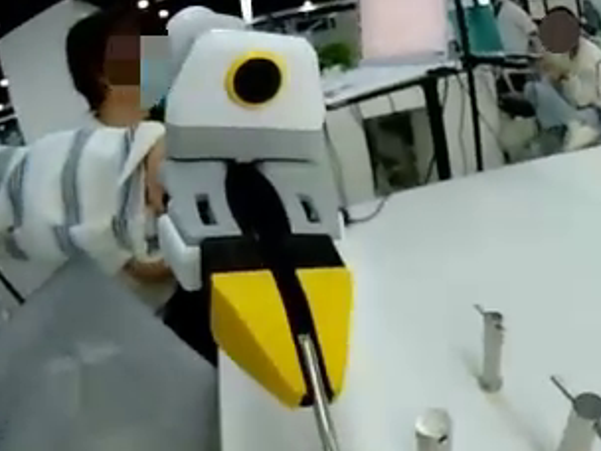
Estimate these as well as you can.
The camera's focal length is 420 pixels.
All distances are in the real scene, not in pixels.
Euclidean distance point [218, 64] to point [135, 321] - 22.9 centimetres
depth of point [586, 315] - 29.6 centimetres
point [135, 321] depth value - 31.9 centimetres
